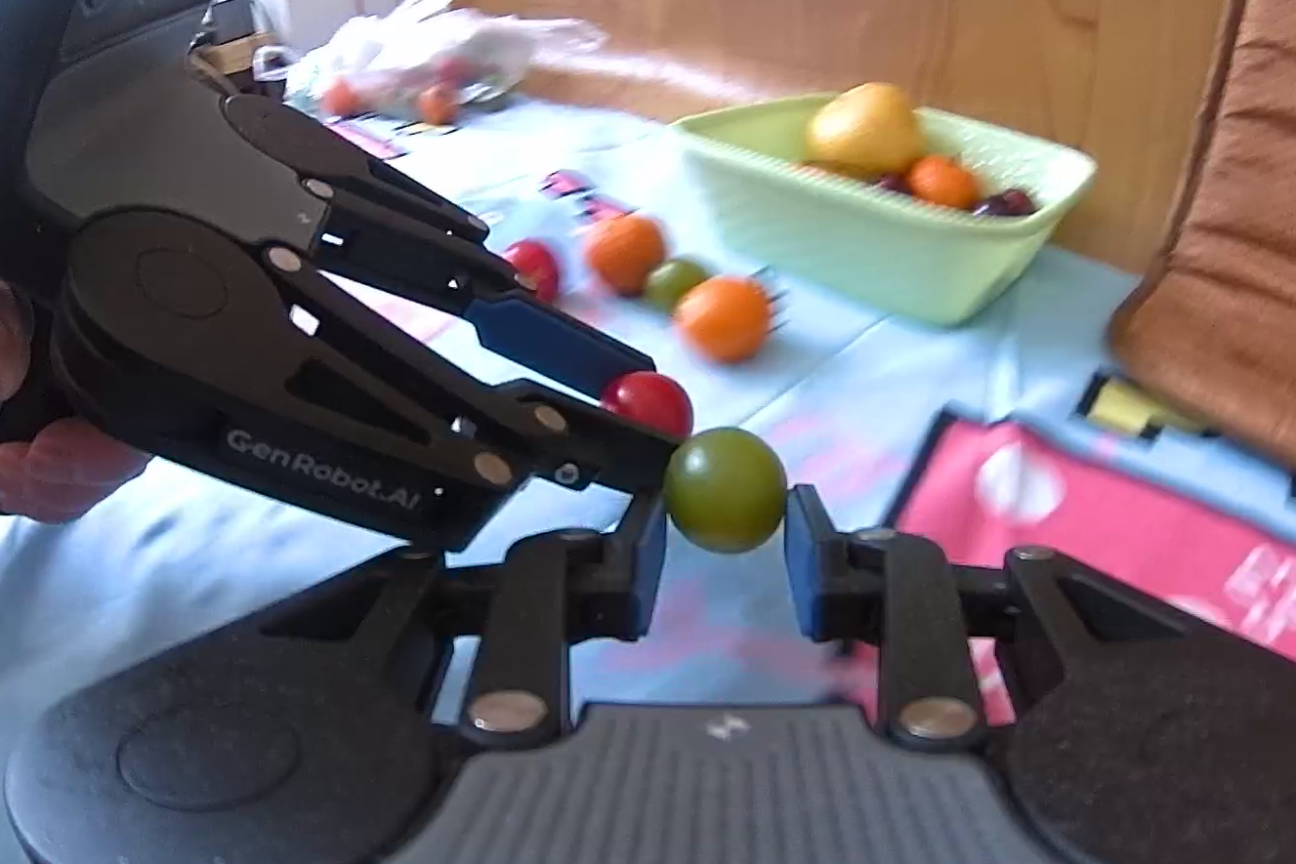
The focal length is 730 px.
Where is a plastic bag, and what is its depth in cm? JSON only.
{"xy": [476, 54], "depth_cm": 53.2}
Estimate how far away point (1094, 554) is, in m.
0.174
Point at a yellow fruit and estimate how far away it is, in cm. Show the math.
Pixel: (872, 134)
Edges: (808, 129), (921, 129)
Apparent span = 921 - 808 = 113 px
Actual span ≈ 6.0 cm
Depth = focal length · actual span / apparent span = 730 · 6.0 / 113 = 38.8 cm
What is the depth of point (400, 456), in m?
0.103
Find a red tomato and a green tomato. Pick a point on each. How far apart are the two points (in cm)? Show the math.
Red tomato: at (644, 397), depth ≈ 17.7 cm
Green tomato: at (726, 486), depth ≈ 13.5 cm
Offset across the image ≈ 2.3 cm
Depth offset = 17.7 - 13.5 = 4.2 cm
Straight-line distance = √(offset across the image² + depth offset²) = √(2.3² + 4.2²) = 4.8 cm
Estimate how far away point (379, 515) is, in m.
0.106
